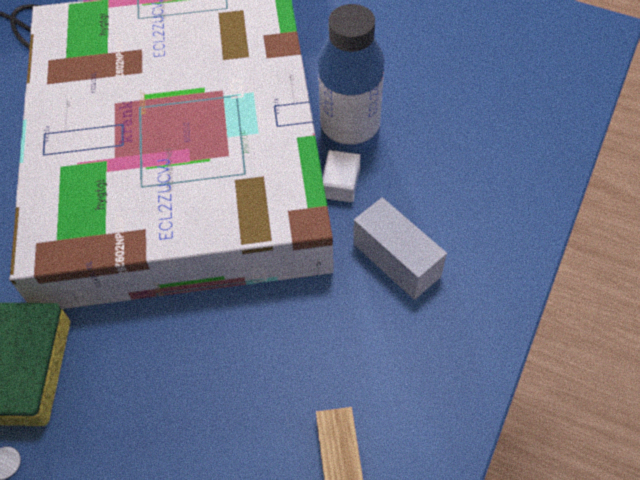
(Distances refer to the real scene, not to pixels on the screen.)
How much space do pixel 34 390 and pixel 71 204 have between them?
0.122 meters

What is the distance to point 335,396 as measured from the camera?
47.3cm

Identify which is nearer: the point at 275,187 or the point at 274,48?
the point at 275,187

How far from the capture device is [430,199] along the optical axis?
548 millimetres

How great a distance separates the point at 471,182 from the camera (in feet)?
1.821

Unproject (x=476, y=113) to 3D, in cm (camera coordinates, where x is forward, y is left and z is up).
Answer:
(58.9, -12.2, 9.9)

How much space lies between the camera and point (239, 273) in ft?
1.642

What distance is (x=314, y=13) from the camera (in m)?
0.651

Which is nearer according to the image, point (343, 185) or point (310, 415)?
point (310, 415)

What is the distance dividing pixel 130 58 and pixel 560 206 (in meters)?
0.334

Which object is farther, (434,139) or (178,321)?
(434,139)

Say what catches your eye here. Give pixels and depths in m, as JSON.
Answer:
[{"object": "bottle", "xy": [351, 81], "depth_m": 0.502}, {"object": "block", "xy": [398, 248], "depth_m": 0.491}]

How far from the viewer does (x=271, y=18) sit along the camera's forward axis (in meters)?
0.582

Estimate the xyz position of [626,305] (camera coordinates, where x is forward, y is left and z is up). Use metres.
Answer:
(1.243, -0.504, -0.108)

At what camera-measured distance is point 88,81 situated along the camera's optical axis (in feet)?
1.812

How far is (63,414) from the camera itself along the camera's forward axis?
0.471 meters

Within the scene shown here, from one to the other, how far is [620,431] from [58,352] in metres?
0.926

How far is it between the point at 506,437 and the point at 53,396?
2.699ft
